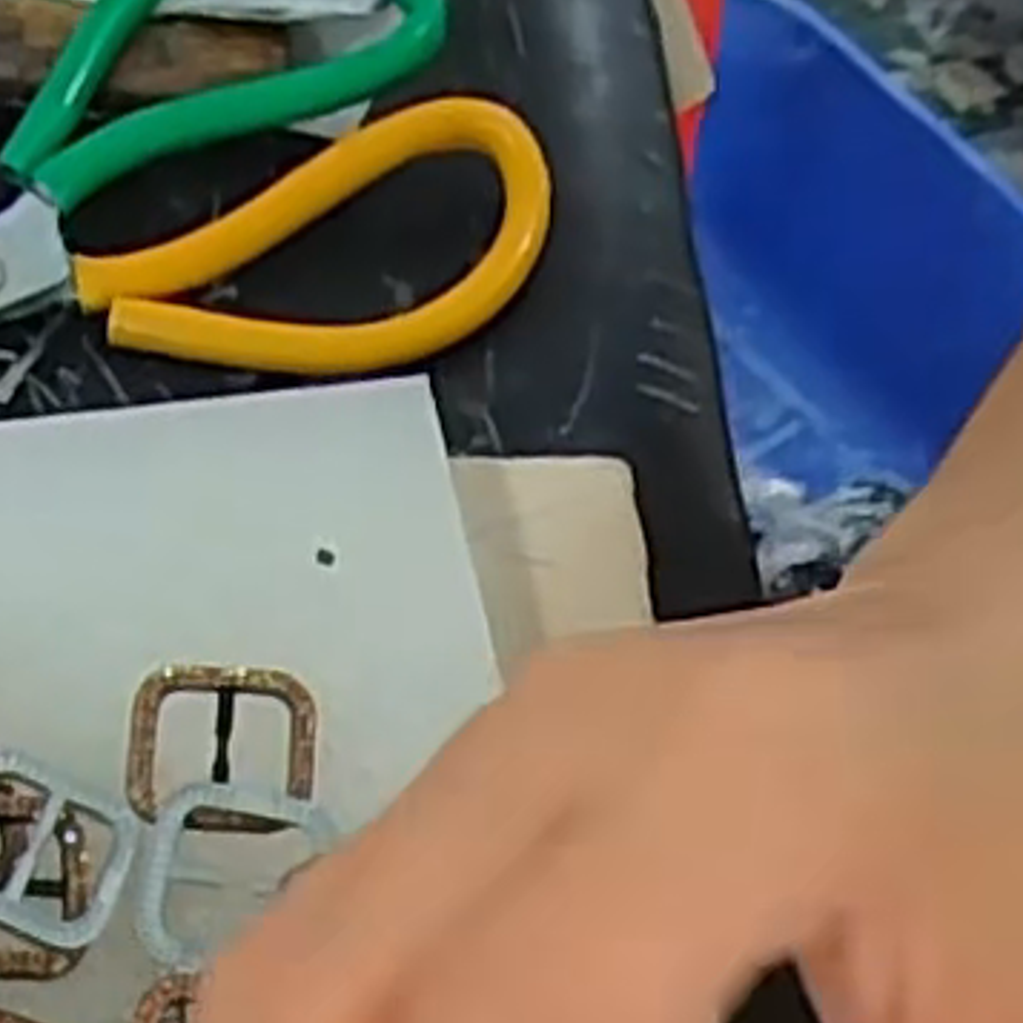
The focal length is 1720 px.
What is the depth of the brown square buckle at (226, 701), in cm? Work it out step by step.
Edge pixels: (126, 744), (316, 744)
Real size ≈ 2.9 cm
Size in the image = 316 - 126 = 190 px
Depth = focal length · real size / size in the image = 1720 · 2.9 / 190 = 26.3 cm
